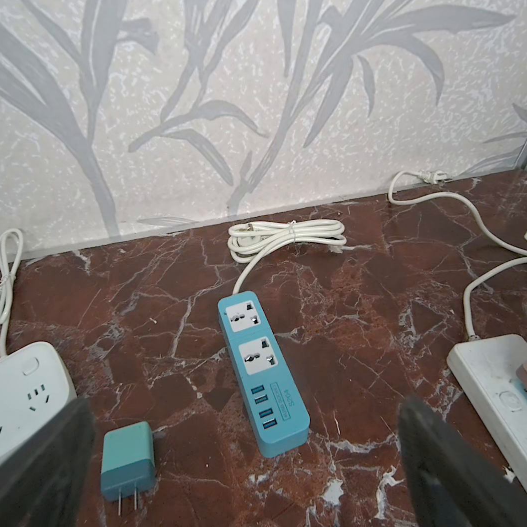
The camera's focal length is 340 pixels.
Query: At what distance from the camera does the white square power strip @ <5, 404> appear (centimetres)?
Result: Maybe 32.7 centimetres.
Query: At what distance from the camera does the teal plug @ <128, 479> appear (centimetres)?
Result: Maybe 28.3 centimetres.
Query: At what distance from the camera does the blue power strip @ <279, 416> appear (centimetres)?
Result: Maybe 31.0 centimetres.
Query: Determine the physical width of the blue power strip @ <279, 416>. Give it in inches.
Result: roughly 2.0 inches
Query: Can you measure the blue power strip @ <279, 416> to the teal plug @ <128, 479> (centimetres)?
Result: I get 13.6 centimetres.
